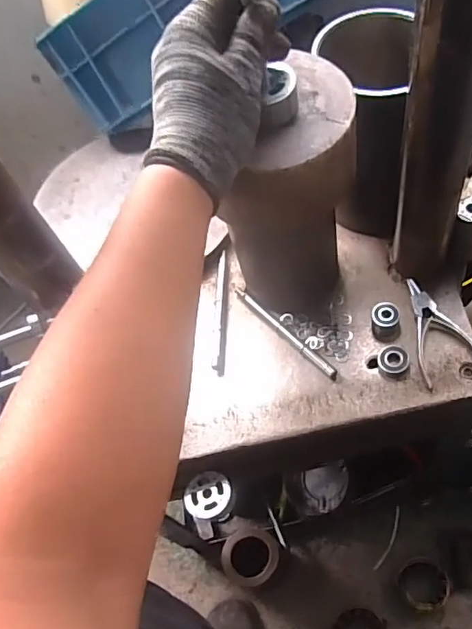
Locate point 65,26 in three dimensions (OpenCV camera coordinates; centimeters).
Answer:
(-18.3, -31.8, 71.2)

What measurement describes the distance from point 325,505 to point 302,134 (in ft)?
2.090

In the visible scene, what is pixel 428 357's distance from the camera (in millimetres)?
535

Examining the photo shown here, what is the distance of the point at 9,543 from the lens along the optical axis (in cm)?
22.8

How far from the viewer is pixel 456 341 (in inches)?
21.27

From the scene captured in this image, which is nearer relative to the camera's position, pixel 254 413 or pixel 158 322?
pixel 158 322

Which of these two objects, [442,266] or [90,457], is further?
[442,266]

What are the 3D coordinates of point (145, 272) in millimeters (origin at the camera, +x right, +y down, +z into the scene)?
(-49, -19, 323)

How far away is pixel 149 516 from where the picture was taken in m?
0.281

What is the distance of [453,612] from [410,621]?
7.4 cm

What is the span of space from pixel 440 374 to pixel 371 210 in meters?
0.222

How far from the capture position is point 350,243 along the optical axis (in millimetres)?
644

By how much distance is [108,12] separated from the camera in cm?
69.9

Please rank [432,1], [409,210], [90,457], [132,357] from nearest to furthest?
1. [90,457]
2. [132,357]
3. [432,1]
4. [409,210]

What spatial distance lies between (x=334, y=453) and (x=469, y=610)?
1.137ft

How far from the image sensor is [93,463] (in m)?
0.248

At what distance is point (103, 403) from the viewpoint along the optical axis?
269 mm

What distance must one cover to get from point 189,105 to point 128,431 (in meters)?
0.218

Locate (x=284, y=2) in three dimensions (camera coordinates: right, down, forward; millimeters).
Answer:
(67, -347, 662)

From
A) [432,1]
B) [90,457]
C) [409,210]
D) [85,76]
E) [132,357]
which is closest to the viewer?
[90,457]

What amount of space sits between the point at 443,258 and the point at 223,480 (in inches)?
14.03

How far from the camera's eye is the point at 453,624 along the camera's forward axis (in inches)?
28.26

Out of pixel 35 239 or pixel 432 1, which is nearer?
pixel 432 1
